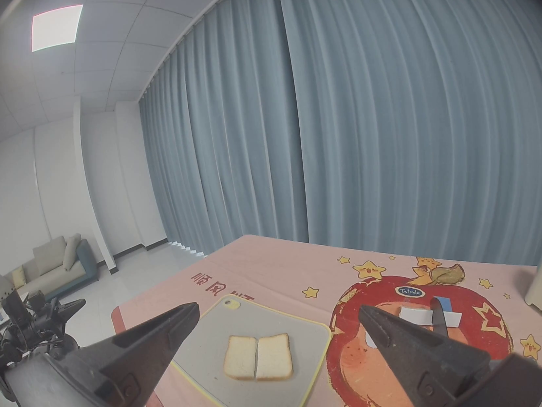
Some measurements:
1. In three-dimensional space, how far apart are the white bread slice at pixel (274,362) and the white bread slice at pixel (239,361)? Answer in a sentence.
In the real scene, the white bread slice at pixel (274,362) and the white bread slice at pixel (239,361) are separated by 5.3cm, point to point.
